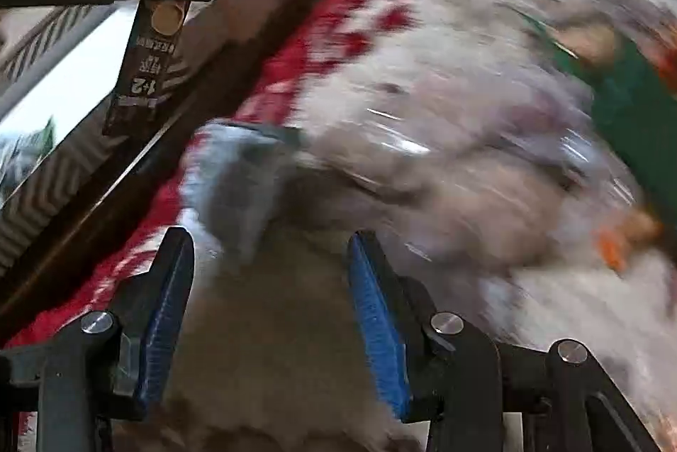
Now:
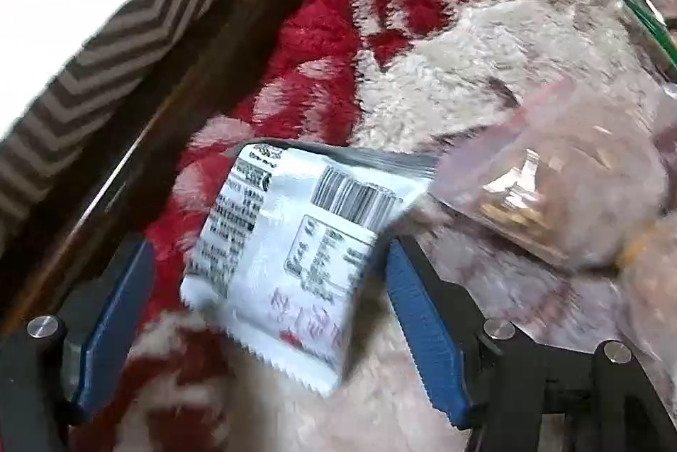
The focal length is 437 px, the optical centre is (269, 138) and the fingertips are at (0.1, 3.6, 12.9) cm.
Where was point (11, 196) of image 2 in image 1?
[86, 156]
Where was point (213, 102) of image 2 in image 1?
[213, 110]
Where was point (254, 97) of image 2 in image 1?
[237, 107]
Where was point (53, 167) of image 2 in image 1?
[113, 141]
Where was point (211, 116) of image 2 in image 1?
[210, 118]
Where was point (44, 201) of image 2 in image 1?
[105, 162]
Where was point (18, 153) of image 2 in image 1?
[92, 130]
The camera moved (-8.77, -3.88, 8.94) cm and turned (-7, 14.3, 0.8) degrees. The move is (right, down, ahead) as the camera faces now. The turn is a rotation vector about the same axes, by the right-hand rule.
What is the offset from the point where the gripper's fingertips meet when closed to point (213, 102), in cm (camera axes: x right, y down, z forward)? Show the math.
In image 1: (213, 110)
Lens distortion: small
With the camera's turn undone = (213, 110) rotated by (7, -14.3, -0.8) degrees = (93, 53)
Disparity in x = 93 - 213 = -120 px
Pixels from centre = 93 - 269 = -176 px
Depth = (focal length * move right - pixels from centre * move ahead) / disparity = (437 * (-8.77) - (-176) * 8.94) / (-120) = (-3832.49 - (-1573.44)) / (-120) = -2259.05 / (-120) = 18.8 cm
Right of the camera = (x - centre x) * depth / focal length = (213 - 269) * 18.8 / 437 = -2.4 cm
Down from the camera = (y - centre y) * depth / focal length = (102 - 138) * 18.8 / 437 = -1.5 cm
From the fingertips = (right, down, depth) - fingertips = (-2.4, -1.5, 18.8) - (0.1, 3.6, 12.9) = (-2.5, -5.1, 5.9) cm
If I closed now, would that point be between the fingertips? no
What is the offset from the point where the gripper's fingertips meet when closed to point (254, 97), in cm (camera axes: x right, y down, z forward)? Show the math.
In image 1: (237, 107)
Lens distortion: small
With the camera's turn undone = (237, 107) rotated by (7, -14.3, -0.8) degrees = (120, 51)
Disparity in x = 120 - 254 = -134 px
Pixels from centre = 120 - 269 = -149 px
Depth = (focal length * move right - pixels from centre * move ahead) / disparity = (437 * (-8.77) - (-149) * 8.94) / (-134) = (-3832.49 - (-1332.06)) / (-134) = -2500.43 / (-134) = 18.7 cm
Right of the camera = (x - centre x) * depth / focal length = (254 - 269) * 18.7 / 437 = -0.6 cm
Down from the camera = (y - centre y) * depth / focal length = (97 - 138) * 18.7 / 437 = -1.8 cm
From the fingertips = (right, down, depth) - fingertips = (-0.6, -1.8, 18.7) - (0.1, 3.6, 12.9) = (-0.7, -5.4, 5.8) cm
If I closed now, would that point be between the fingertips? no
